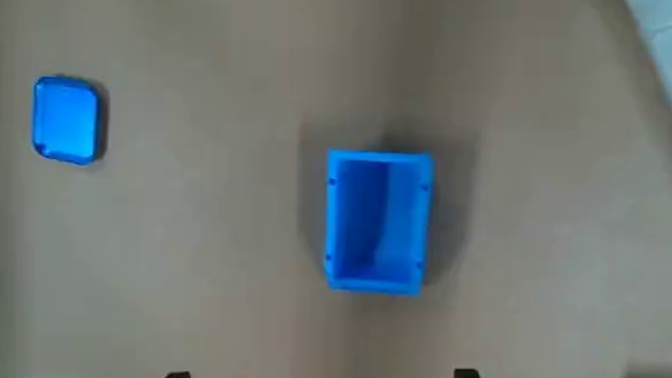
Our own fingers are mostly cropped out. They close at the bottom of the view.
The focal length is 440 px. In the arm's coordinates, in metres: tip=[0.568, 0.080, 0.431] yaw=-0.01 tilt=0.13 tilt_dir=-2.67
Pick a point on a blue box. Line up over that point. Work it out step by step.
Blue box: pixel (379, 191)
Spot straight below the gripper: (384, 202)
Offset right in the image ≈ -0.006 m
Offset up in the image ≈ 0.013 m
Image right, in the arm's axes = (cos(yaw), sin(yaw)) = (cos(-0.01), sin(-0.01)) = (1.000, -0.010)
Image up, in the arm's axes = (-sin(yaw), cos(yaw)) = (0.010, 1.000)
Move = offset right × image right + offset up × image up = -0.006 × (1.000, -0.010) + 0.013 × (0.010, 1.000) = (-0.006, 0.013) m
New position = tip + move = (0.568, 0.080) + (-0.006, 0.013) = (0.562, 0.093) m
Distance to move = √((-0.006)² + 0.013²) = 0.014 m
Lined up to begin with (within 0.02 m)? 0.014 < 0.02, so yes
